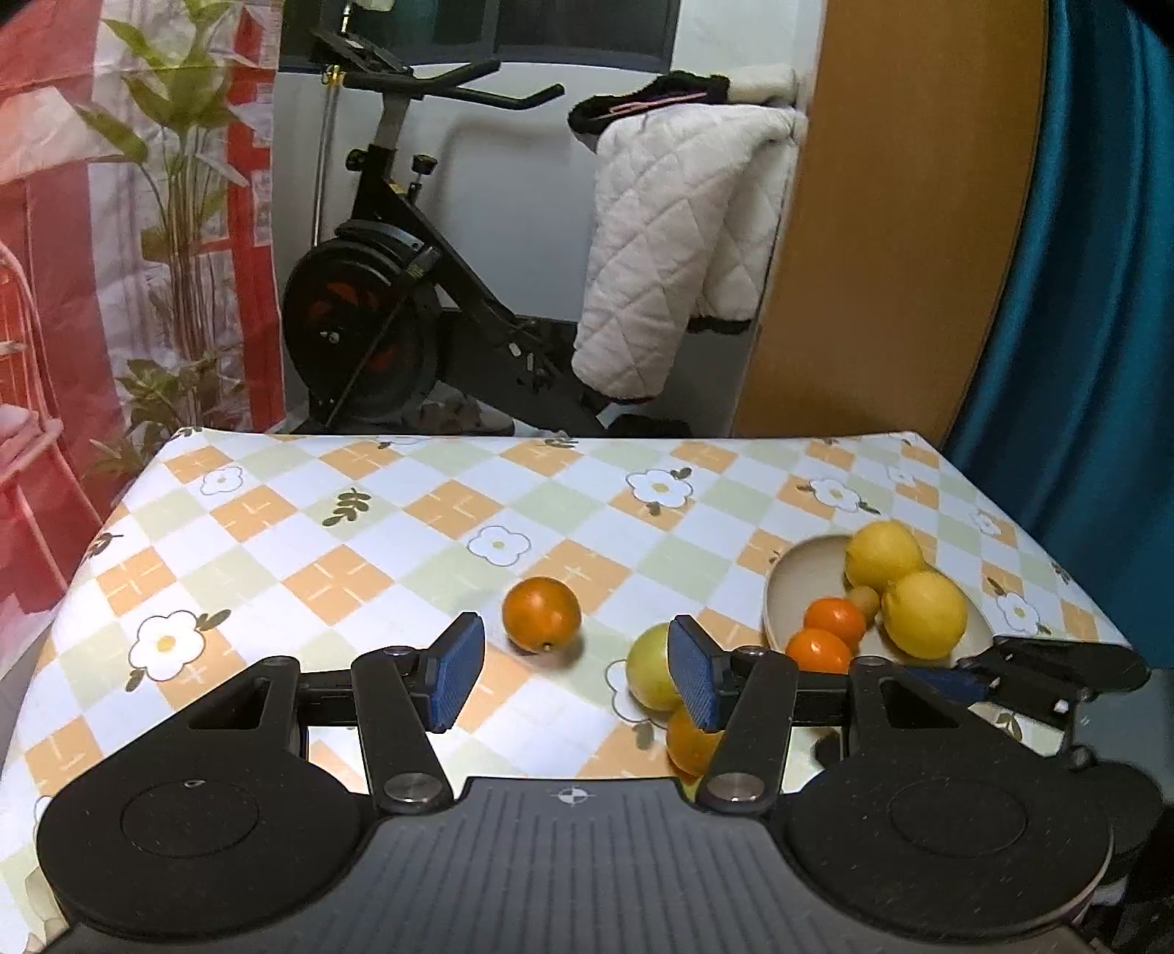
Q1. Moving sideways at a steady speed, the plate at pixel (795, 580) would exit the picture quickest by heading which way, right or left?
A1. Right.

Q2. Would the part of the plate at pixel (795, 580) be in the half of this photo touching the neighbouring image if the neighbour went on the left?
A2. No.

